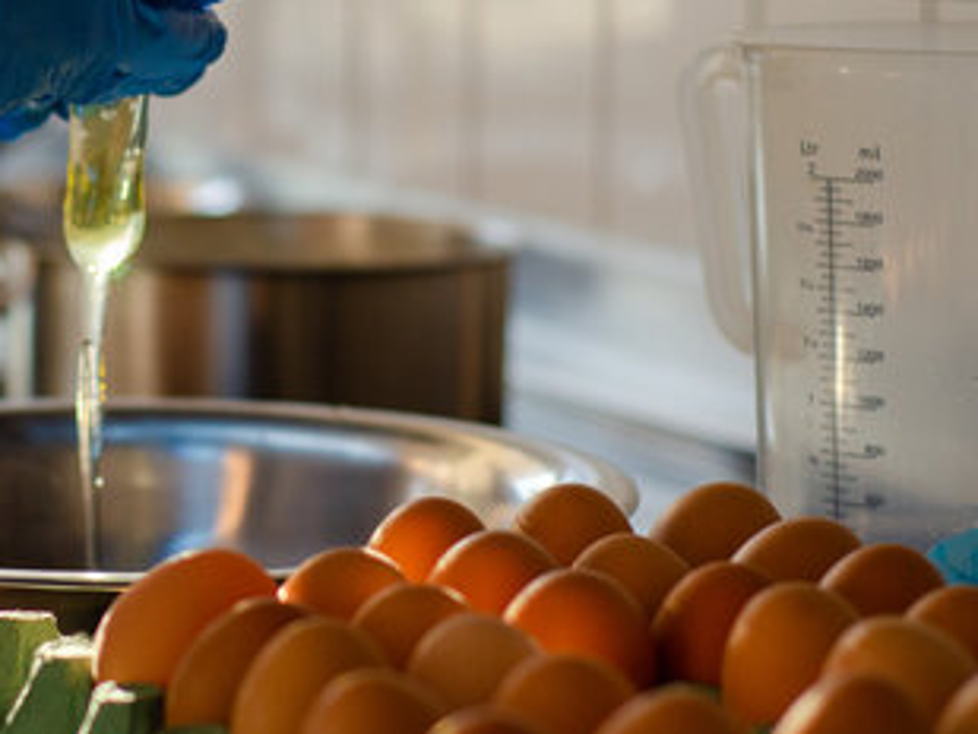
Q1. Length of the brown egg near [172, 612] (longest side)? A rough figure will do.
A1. 5 cm.

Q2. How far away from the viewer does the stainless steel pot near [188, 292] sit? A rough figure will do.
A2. 171 cm.

